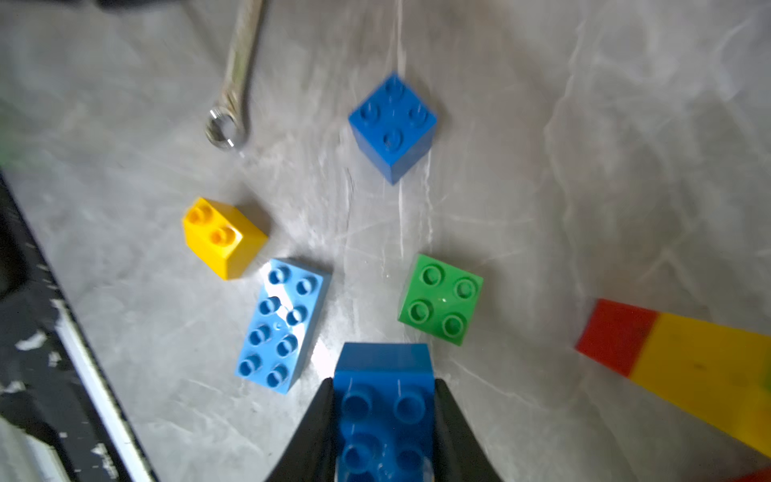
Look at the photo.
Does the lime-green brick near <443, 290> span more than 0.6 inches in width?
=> Yes
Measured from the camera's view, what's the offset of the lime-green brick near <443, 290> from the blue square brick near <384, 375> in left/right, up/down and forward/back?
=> Right 1.1 inches, up 0.7 inches, forward 1.6 inches
